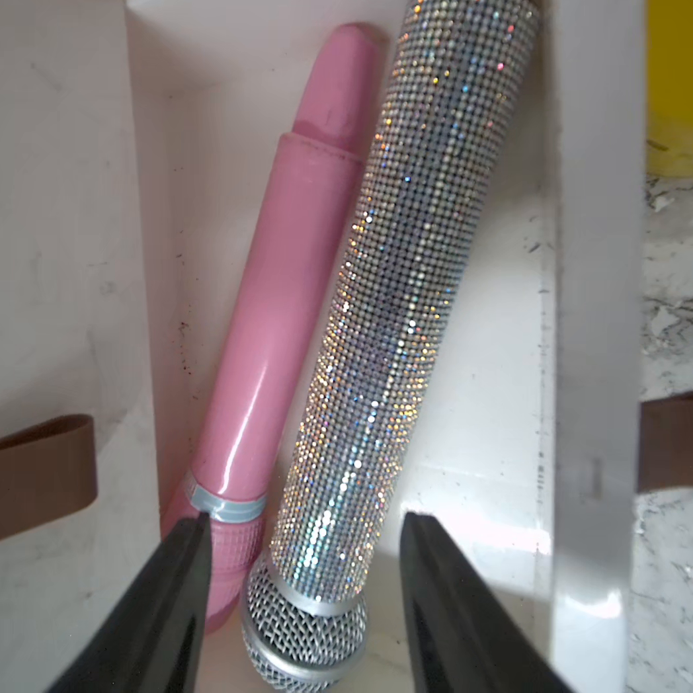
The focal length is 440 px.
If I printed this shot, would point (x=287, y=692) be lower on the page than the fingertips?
Yes.
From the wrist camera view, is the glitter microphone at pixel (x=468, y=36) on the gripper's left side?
no
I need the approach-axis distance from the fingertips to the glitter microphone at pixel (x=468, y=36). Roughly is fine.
0.07 m along the approach axis.
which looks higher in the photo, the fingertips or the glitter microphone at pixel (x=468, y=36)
In the photo, the glitter microphone at pixel (x=468, y=36) appears higher than the fingertips.
